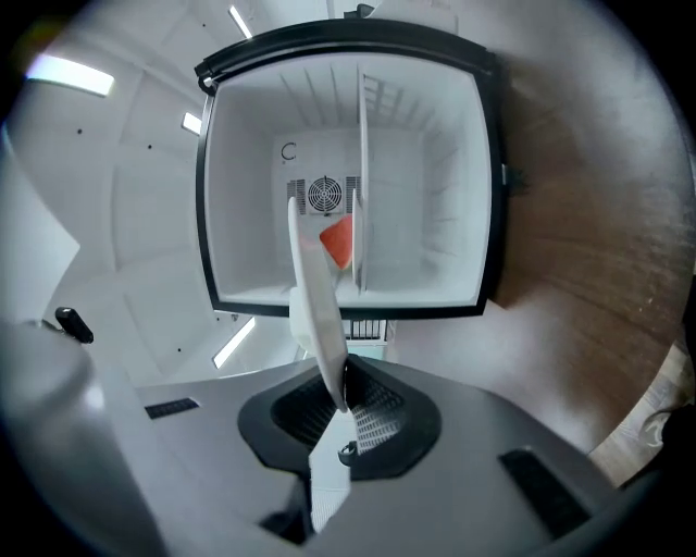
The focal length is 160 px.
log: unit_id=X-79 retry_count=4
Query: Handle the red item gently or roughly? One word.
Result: Gently
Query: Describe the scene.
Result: A gripper with pale jaws is in front of an open white compartment with a dark rim, which looks like a small fridge. Inside are a round fan grille, an upright divider and a red wedge-shaped item. Around it are a brown wooden-looking surface and a white area with bright strip lights.
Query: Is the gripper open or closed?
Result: It looks closed
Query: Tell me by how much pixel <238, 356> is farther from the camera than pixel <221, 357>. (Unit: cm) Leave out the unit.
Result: 104.1
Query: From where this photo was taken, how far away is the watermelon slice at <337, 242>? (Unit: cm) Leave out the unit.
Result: 26.1
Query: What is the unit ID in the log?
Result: X-79
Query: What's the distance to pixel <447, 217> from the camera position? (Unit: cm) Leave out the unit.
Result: 28.8
